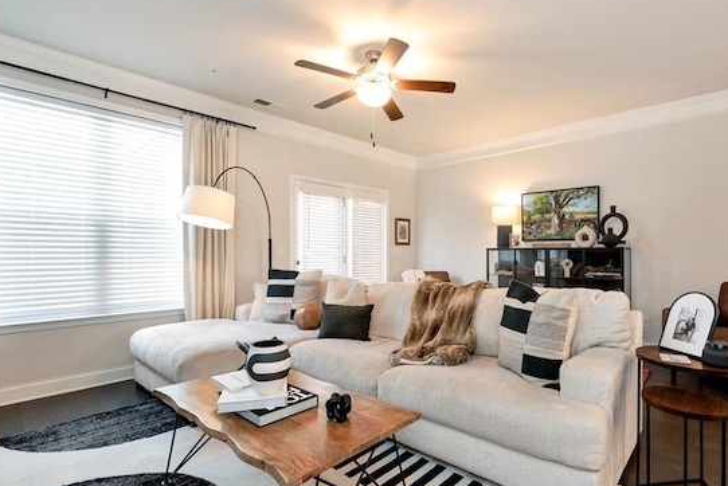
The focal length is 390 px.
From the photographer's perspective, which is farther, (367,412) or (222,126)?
(222,126)

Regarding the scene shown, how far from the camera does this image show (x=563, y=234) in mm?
4827

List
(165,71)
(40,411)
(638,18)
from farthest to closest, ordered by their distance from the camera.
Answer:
(165,71)
(40,411)
(638,18)

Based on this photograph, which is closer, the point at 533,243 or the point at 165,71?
the point at 165,71

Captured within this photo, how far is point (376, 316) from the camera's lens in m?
3.30

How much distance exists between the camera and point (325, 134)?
5.29 m

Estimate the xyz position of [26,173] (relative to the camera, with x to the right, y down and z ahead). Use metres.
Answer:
(-2.72, -0.56, 3.34)

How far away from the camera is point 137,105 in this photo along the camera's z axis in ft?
12.6

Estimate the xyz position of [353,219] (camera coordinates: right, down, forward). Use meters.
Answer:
(-0.13, -0.34, 5.74)

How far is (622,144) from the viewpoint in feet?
14.4

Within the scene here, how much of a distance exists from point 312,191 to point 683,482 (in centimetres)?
453

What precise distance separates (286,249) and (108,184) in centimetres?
194

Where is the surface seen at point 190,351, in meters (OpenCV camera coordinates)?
(-1.20, 0.76, 2.79)

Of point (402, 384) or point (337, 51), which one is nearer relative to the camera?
point (402, 384)

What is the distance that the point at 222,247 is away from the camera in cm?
424

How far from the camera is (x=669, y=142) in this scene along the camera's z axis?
160 inches

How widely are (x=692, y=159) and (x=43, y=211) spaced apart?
20.4 feet

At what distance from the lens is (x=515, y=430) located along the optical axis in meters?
1.69

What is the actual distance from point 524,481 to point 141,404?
280cm

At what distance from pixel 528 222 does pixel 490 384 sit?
3.76m

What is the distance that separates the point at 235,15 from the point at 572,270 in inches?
171

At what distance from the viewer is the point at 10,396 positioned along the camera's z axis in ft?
10.6

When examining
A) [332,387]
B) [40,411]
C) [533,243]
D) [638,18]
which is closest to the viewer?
[332,387]
